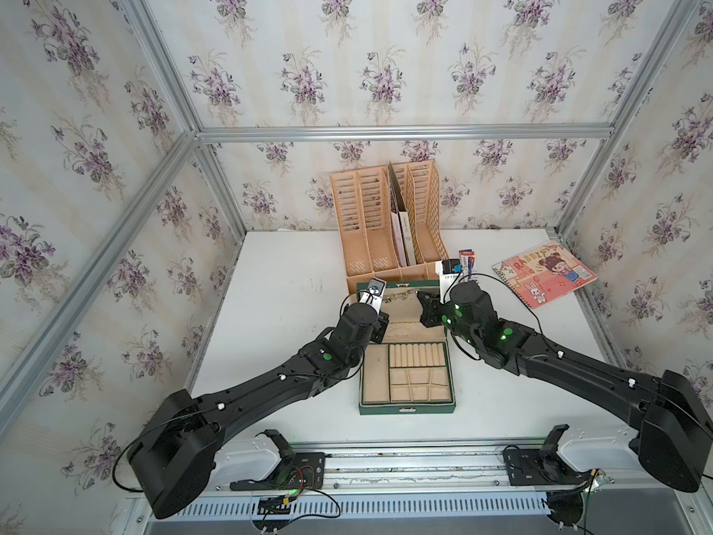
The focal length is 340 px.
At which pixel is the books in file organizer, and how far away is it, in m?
(403, 219), 0.868 m
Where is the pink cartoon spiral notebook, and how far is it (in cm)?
(543, 275), 110.3 cm
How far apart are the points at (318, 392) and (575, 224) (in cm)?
107.4
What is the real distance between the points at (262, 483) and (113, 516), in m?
0.354
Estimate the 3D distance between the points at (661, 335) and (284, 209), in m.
1.185
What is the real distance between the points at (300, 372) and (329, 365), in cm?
5.5
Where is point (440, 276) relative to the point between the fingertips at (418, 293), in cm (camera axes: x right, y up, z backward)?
4.0, 4.6, 9.0
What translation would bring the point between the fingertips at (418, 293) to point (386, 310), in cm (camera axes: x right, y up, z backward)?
-7.6, -5.0, -7.3
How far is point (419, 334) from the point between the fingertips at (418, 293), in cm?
16.4
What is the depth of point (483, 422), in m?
0.823
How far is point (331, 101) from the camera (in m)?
0.928
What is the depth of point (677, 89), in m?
0.795
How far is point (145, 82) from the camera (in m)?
0.781
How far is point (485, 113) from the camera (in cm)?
96.5
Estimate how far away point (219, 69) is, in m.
0.854
